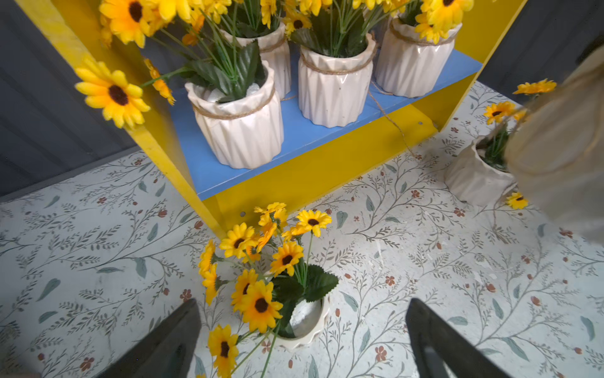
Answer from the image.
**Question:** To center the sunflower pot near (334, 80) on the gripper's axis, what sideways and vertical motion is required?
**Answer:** Right 3.6 centimetres; up 8.2 centimetres

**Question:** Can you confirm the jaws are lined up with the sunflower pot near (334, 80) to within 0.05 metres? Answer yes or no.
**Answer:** No

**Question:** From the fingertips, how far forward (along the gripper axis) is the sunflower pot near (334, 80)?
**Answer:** 19.4 centimetres

